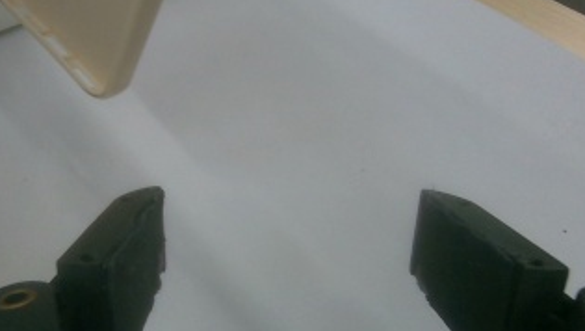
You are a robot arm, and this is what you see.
Operator: The surface at column 281, row 92 and the surface at column 348, row 36: which of them is farther from the lens?
Robot: The surface at column 348, row 36
Operator: The surface at column 0, row 80 and the surface at column 489, row 279: which of them is farther from the lens?
Robot: The surface at column 0, row 80
Operator: The surface at column 468, row 39 and the surface at column 207, row 162: which of them is farther from the lens?
Robot: The surface at column 468, row 39
Operator: Where along the depth axis is the surface at column 268, row 211, counting from the camera in centimeters? A rough figure will do.
Robot: 22 centimeters
Operator: Length of the straight line joining the surface at column 207, row 162 and the surface at column 348, row 36 in centimeters? A rough figure will do.
Robot: 15 centimeters
Operator: What is the Euclidean distance between the surface at column 268, row 211 and the surface at column 489, row 279 in centimeters? A rough figure will do.
Robot: 15 centimeters
